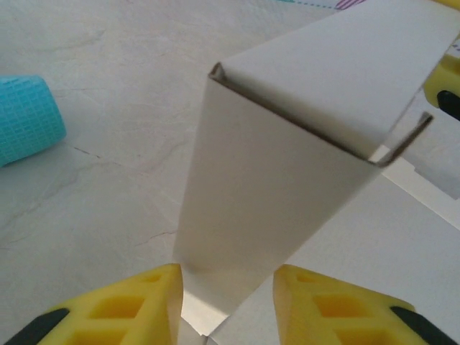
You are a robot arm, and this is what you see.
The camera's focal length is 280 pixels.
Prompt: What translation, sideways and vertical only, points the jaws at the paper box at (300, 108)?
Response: Right 1.1 cm, up 6.2 cm.

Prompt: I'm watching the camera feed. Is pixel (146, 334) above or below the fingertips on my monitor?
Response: Below.

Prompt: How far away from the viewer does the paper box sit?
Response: 4.6 cm.

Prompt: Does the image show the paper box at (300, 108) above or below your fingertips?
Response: Above.

